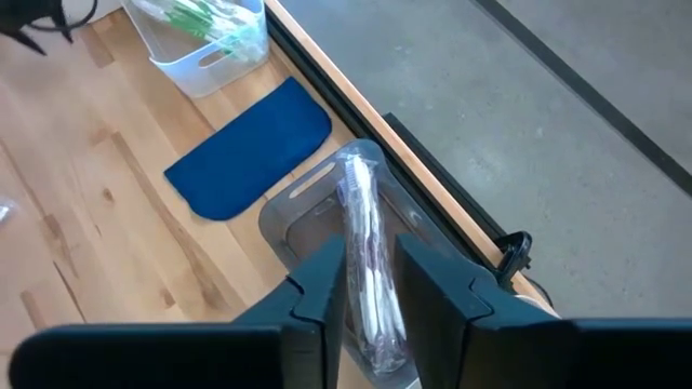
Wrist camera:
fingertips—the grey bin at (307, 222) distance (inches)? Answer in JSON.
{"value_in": 11.3}
